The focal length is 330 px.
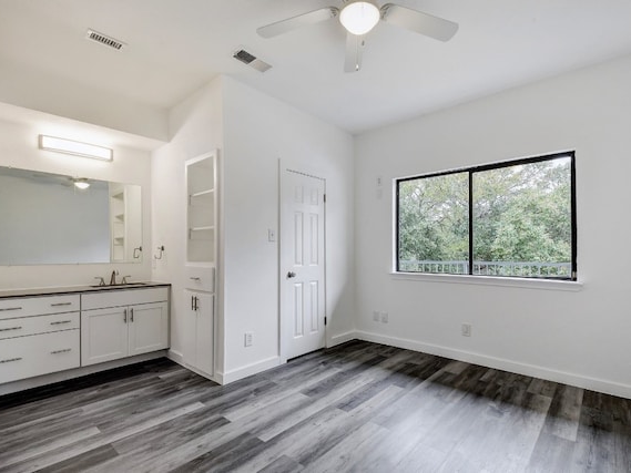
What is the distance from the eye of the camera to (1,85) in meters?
2.74

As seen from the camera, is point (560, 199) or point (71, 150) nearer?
point (560, 199)

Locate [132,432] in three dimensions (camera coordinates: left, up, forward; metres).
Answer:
(1.19, -1.28, 2.18)

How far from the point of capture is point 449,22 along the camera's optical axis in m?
1.73

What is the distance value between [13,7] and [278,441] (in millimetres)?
3226

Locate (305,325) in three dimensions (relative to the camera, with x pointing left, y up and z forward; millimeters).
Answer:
(108, -1002, 3696)

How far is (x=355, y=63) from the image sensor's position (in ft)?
7.26

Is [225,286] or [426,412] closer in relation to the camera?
[426,412]

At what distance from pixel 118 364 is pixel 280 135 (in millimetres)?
2893

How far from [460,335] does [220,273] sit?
100 inches

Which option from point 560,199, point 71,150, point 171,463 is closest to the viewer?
point 171,463

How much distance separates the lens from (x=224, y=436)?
6.91 ft

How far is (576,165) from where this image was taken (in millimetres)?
2764

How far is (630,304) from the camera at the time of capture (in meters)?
2.49

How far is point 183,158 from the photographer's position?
352cm

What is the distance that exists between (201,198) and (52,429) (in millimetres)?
2167

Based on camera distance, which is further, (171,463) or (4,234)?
(4,234)

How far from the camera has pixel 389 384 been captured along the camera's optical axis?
287cm

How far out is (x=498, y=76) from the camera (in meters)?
2.89

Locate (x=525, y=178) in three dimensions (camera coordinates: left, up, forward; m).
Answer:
(-2.07, 0.57, 3.14)

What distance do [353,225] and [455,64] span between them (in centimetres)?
224

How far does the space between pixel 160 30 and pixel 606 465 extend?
3908 mm

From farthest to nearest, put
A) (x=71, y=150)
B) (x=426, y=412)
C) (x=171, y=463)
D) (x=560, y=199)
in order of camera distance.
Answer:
1. (x=71, y=150)
2. (x=560, y=199)
3. (x=426, y=412)
4. (x=171, y=463)
